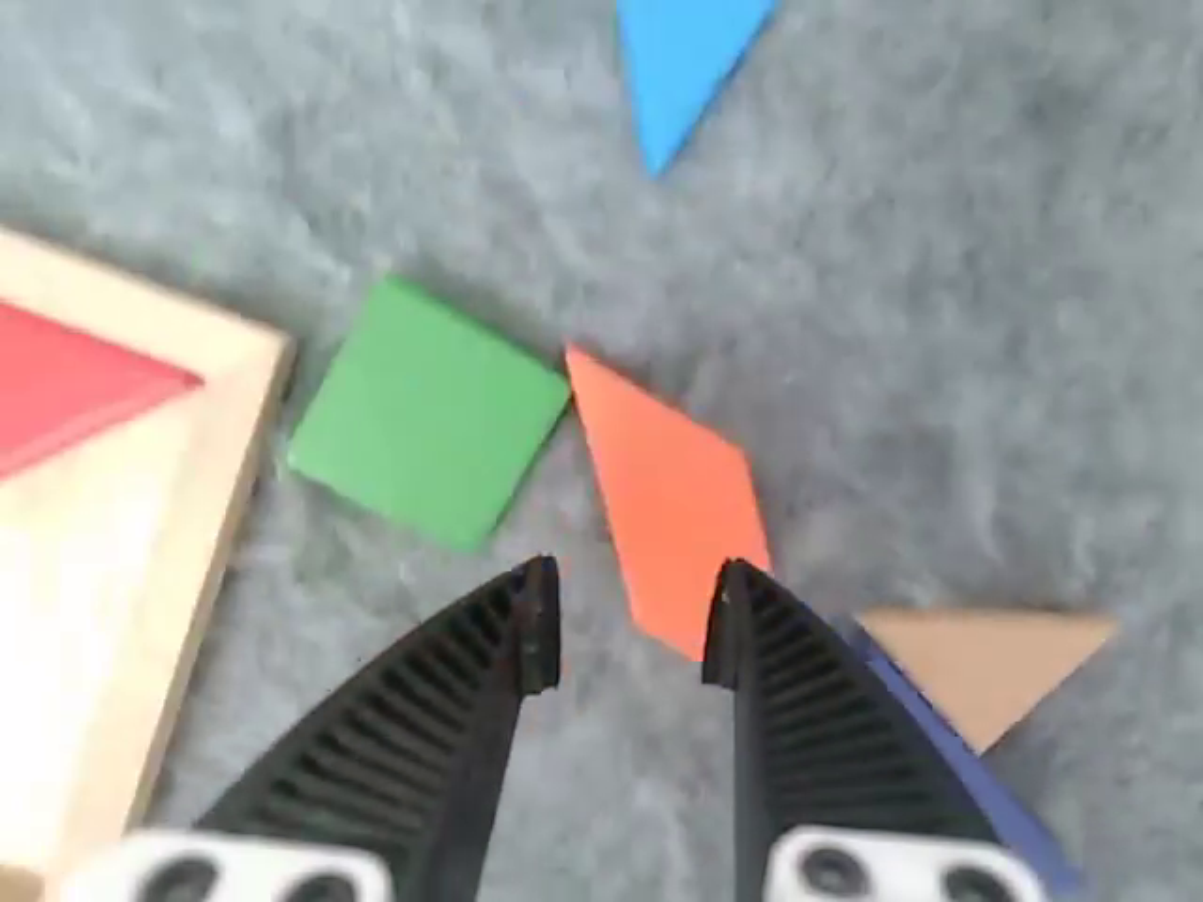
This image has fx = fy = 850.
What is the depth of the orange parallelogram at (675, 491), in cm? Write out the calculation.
Physical size ≈ 2.6 cm
Endpoints: (606, 510), (749, 472)
Size in pixels = √((749 − 606)² + (510 − 472)²) = 148 px
Depth = focal length × physical size ÷ size in pixels = 850 × 2.6 ÷ 148 = 14.9 cm
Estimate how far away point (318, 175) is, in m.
0.14
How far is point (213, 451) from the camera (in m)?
0.14
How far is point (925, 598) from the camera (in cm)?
15.9
